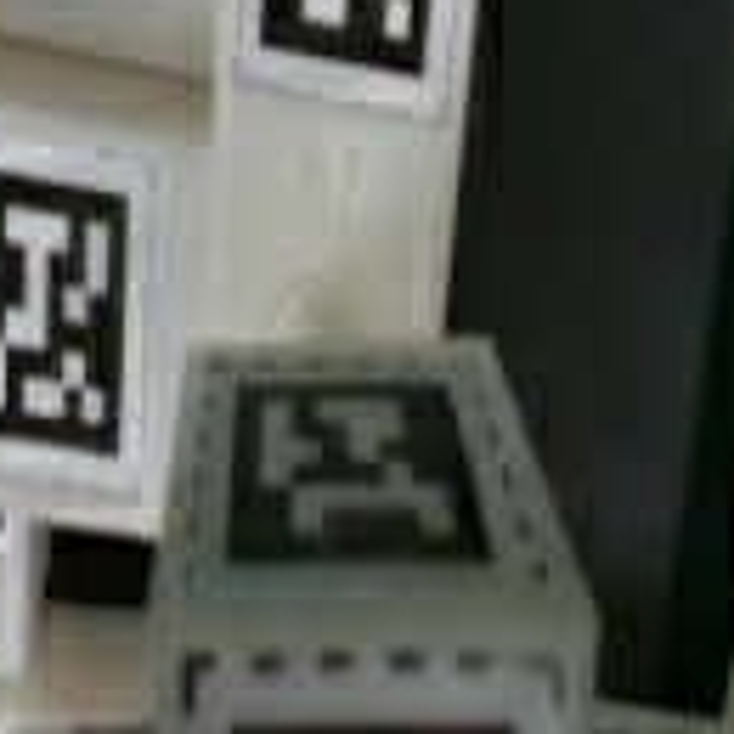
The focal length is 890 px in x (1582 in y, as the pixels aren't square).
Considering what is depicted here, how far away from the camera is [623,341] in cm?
22.7

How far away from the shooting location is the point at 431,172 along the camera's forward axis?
0.387ft

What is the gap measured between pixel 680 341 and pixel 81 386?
0.160 metres

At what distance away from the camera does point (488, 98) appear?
0.695ft

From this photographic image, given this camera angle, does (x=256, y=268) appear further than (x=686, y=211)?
No

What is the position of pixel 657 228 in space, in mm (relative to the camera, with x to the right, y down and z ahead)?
(70, -19, 222)

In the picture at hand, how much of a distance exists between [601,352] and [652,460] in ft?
0.073

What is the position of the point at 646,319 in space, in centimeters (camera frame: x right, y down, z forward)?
(6.8, -0.7, 22.7)

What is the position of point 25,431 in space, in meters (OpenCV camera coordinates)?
(-0.047, 0.005, 0.119)

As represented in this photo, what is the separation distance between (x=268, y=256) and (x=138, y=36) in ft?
0.080

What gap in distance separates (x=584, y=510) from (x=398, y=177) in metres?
0.133

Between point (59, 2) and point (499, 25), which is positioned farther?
point (499, 25)

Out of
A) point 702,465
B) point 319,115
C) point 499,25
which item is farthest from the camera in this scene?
point 702,465

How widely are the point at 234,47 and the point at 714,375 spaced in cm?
16.0

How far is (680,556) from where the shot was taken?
0.241 m

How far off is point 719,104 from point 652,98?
16 millimetres

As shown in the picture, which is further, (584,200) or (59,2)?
(584,200)

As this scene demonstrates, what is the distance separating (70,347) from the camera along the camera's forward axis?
0.385 feet

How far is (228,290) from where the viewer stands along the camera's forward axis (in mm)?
117

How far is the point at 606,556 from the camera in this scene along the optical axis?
0.239m

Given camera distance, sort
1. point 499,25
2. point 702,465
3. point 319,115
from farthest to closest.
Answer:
1. point 702,465
2. point 499,25
3. point 319,115

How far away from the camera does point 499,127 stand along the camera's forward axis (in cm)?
21.3

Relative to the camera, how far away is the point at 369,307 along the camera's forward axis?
0.396 ft
